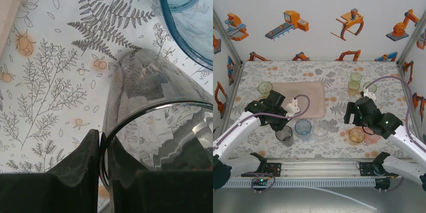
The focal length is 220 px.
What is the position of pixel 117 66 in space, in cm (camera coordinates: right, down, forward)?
(1.2, -4.3, 24.1)

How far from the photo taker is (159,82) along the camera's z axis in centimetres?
14.1

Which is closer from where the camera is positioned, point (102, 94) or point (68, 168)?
point (68, 168)

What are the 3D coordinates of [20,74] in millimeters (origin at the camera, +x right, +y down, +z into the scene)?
(-96, -36, 246)

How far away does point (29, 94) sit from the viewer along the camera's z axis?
259mm

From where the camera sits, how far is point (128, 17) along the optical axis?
21.8cm

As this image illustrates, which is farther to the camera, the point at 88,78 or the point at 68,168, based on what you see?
the point at 88,78

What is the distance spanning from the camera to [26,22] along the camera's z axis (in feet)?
0.719

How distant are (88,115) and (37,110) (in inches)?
2.44

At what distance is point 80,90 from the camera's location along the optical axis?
25.6cm

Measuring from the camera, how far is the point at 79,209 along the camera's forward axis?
6.5 centimetres

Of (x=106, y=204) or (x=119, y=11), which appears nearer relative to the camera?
(x=119, y=11)

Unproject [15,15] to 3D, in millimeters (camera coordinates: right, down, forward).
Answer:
(-89, -89, 213)

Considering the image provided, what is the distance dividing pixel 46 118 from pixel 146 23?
0.158 m

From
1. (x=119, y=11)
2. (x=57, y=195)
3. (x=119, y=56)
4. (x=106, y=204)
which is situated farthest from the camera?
(x=106, y=204)

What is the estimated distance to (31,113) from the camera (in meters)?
0.271

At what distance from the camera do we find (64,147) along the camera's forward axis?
0.297 meters

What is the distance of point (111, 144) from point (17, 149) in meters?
0.225

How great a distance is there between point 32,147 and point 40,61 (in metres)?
0.122

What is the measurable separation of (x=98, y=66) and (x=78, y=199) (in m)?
0.194

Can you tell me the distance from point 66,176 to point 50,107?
20.3cm

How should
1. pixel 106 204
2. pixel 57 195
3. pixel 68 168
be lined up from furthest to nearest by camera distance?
pixel 106 204
pixel 68 168
pixel 57 195

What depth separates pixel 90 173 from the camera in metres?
0.095
